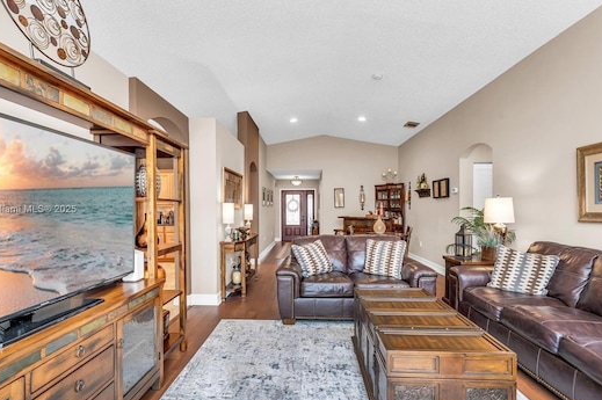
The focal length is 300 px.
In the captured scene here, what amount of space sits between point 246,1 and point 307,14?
0.60 m

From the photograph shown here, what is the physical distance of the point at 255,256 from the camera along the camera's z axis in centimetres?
627

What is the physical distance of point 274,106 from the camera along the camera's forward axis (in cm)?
583

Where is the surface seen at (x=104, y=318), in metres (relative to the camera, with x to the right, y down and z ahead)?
(-1.05, 0.64, 1.61)

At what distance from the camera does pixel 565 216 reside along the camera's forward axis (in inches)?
127

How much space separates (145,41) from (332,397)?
11.3 feet

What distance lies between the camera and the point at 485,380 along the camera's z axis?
60.5 inches

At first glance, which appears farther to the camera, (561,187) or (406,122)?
(406,122)

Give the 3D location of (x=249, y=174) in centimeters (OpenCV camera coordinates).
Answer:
(-115, -57, 692)

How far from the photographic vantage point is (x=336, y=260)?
4.03 meters

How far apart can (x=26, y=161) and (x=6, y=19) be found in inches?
46.5

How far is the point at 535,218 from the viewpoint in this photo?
11.9 feet

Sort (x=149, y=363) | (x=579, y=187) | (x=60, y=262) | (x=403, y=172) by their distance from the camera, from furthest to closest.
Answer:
(x=403, y=172), (x=579, y=187), (x=149, y=363), (x=60, y=262)

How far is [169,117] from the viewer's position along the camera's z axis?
12.3ft

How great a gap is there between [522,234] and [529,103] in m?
1.59

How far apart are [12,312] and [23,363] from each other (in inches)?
8.6

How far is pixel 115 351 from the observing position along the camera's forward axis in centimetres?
168

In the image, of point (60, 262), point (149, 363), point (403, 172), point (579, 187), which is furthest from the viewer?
point (403, 172)

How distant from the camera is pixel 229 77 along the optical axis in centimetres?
431

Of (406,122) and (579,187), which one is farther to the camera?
(406,122)

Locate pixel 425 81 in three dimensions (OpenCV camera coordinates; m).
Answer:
(1.83, -1.74, 4.56)

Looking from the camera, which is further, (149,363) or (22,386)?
(149,363)

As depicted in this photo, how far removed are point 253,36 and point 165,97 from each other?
1345 mm
